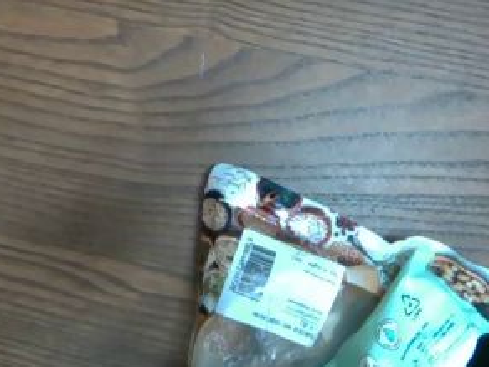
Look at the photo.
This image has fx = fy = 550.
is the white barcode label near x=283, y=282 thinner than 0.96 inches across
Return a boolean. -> false
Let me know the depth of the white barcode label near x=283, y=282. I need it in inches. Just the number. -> 9.4
